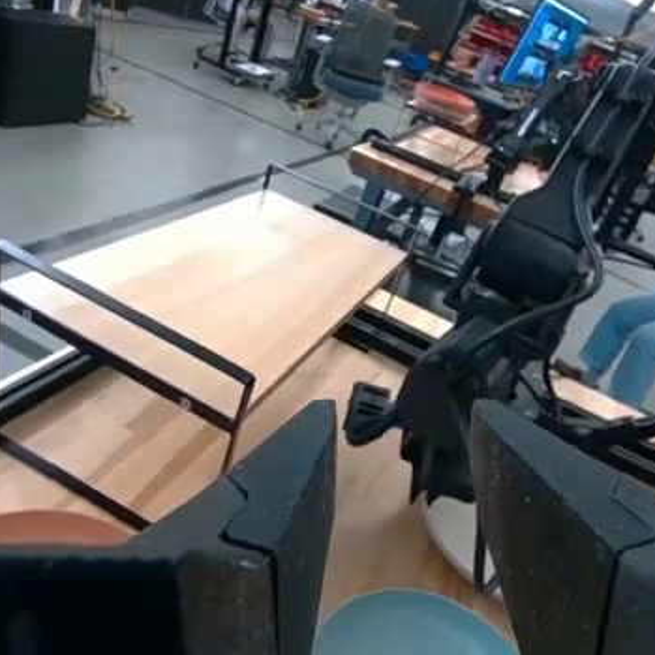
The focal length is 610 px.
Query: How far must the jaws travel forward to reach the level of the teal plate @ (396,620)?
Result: 255 mm from the fingertips.
